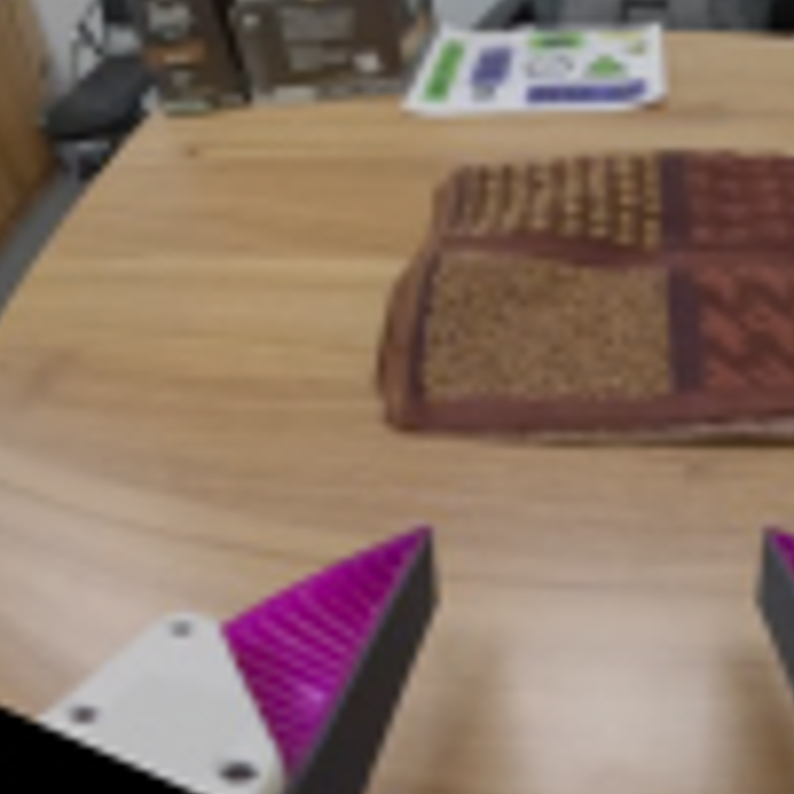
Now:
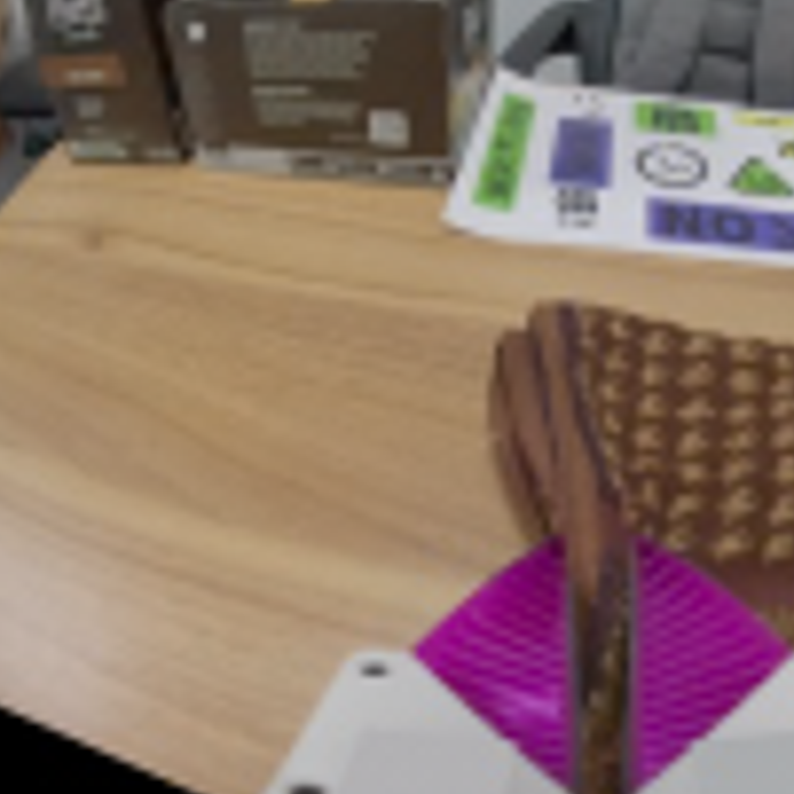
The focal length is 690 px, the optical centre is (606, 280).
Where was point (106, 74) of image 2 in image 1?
[192, 55]
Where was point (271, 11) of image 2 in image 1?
[294, 3]
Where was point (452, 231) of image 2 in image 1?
[407, 114]
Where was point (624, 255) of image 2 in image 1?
[509, 114]
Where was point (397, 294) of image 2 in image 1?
[377, 147]
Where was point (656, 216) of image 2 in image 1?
[531, 92]
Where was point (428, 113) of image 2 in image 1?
[388, 50]
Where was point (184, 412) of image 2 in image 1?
[257, 215]
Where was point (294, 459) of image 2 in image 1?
[318, 223]
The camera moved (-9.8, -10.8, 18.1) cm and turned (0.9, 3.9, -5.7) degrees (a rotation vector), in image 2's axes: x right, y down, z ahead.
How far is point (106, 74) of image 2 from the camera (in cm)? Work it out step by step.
In image 1: (192, 55)
Lens distortion: too large to triangulate
Depth by eye ≈ 26.9 cm
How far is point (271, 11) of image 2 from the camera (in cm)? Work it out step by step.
In image 1: (294, 3)
Lens distortion: too large to triangulate
Depth by eye ≈ 25.6 cm
